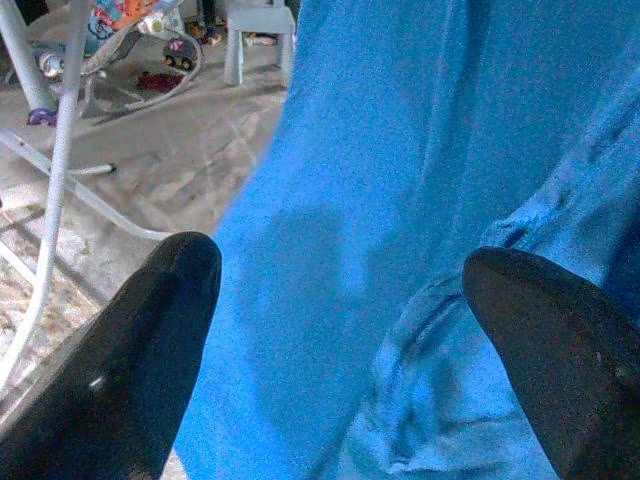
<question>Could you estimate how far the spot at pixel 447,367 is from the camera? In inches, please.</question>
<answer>4.4</answer>
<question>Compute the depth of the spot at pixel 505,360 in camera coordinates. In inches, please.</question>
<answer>3.4</answer>
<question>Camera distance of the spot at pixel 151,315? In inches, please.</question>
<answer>2.6</answer>
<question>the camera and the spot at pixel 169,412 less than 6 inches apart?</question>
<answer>Yes.</answer>
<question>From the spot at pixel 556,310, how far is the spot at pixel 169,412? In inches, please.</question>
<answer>2.8</answer>
